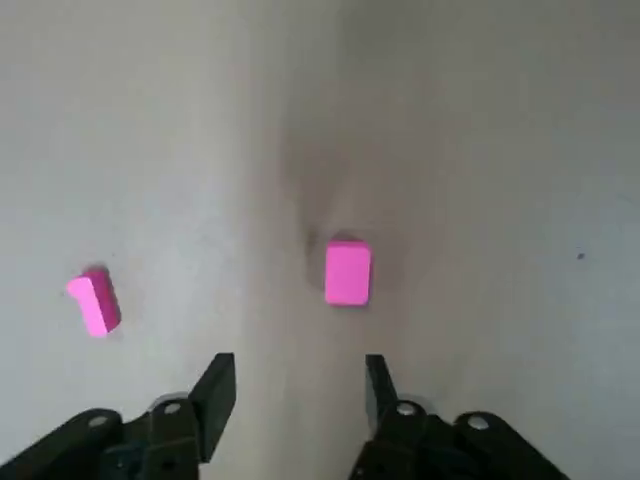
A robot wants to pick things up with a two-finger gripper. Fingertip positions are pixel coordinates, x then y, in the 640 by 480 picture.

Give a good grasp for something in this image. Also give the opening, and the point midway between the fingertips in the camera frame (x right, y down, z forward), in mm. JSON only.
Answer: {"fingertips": [[71, 308], [126, 293]], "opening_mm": 38, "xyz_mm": [-134, 34, 232]}

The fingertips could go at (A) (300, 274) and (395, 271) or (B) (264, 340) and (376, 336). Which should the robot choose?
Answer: A

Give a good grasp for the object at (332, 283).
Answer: [[306, 268], [388, 270]]

